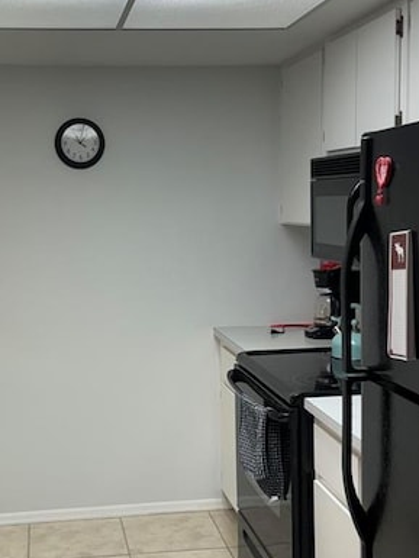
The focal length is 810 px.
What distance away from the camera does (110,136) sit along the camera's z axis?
4.06 m

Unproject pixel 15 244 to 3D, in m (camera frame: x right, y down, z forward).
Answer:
(-0.98, -0.18, 4.02)

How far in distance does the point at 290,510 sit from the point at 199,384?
1.53 m

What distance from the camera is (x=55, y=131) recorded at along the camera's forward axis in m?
3.99

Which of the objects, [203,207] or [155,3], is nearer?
[155,3]

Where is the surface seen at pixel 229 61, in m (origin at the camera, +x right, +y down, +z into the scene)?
(0.09, -1.06, 3.99)

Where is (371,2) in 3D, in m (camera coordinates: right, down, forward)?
(0.55, -0.95, 2.86)

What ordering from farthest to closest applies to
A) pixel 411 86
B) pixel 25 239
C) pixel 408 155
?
pixel 25 239, pixel 411 86, pixel 408 155

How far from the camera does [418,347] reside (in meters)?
1.53

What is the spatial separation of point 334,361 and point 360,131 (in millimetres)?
870

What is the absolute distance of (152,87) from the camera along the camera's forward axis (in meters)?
4.09

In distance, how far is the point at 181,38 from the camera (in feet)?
11.0

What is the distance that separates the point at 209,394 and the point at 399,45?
7.11 ft

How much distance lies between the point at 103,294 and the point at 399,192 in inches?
107

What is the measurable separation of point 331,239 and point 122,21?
115cm

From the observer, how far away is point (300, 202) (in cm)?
391

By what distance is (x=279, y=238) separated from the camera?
14.2ft

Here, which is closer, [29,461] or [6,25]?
[6,25]

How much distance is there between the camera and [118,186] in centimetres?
410

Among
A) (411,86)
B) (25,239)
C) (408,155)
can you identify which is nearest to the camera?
(408,155)

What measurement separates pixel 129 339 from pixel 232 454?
2.56 ft

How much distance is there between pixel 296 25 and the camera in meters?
3.19

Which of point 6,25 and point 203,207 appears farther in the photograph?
point 203,207
